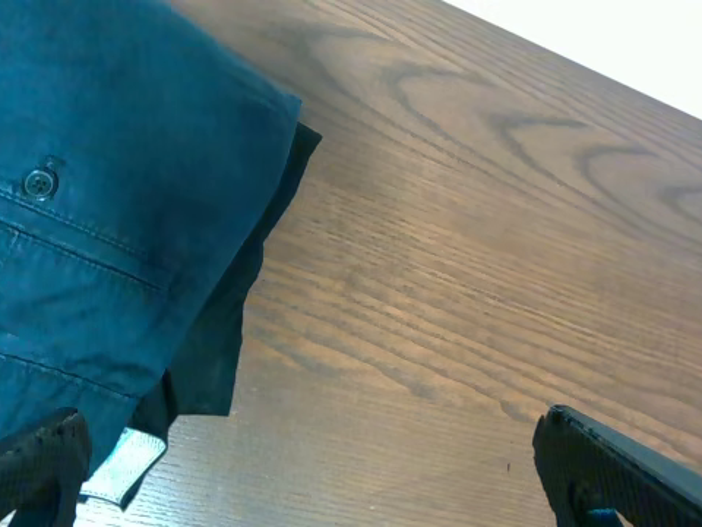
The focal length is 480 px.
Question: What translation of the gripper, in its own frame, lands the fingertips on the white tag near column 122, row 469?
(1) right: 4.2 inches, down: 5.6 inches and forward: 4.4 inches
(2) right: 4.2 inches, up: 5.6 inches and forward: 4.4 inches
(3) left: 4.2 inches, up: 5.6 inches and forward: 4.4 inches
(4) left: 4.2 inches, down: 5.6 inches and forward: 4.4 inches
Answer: 4

